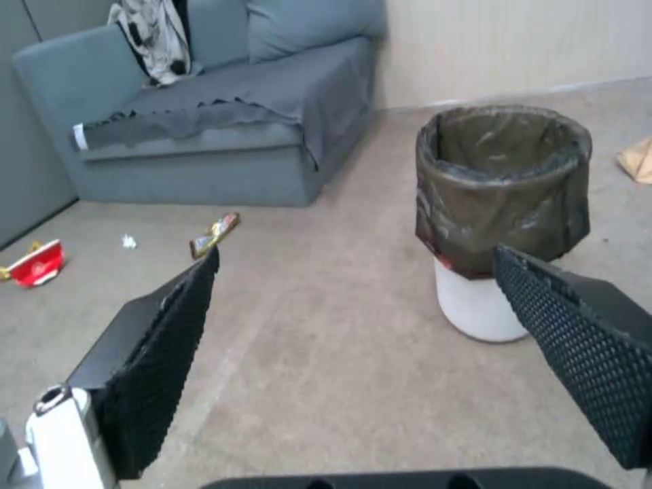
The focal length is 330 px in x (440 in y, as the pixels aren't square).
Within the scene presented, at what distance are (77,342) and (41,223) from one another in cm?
108.4

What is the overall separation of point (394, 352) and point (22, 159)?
6.095ft

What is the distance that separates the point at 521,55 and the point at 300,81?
1.01m

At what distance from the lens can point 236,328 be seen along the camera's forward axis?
0.77 metres

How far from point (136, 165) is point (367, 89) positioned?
1.04 meters

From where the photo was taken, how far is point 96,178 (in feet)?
5.31

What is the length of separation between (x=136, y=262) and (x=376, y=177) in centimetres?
85.7

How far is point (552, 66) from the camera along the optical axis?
55.65 inches

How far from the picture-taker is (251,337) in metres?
0.74

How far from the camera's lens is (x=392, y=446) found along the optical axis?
0.50 m

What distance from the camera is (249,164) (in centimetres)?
117.8

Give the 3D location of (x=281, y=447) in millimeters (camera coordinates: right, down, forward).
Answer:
(-70, 240, 534)

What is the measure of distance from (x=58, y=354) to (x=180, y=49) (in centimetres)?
136.9

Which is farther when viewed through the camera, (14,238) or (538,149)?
(14,238)

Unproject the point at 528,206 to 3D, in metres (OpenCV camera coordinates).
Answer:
(0.296, -0.046, 0.487)

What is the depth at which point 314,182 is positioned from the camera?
3.870 feet

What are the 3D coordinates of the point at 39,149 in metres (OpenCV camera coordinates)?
(-1.384, -0.356, 1.606)

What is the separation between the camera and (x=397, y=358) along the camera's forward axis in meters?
0.61

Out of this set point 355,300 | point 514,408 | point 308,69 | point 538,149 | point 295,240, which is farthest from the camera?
point 308,69

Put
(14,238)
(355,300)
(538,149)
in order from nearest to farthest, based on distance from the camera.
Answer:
(538,149), (355,300), (14,238)

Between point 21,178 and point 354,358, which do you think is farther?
point 21,178

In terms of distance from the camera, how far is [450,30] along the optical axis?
4.869 feet
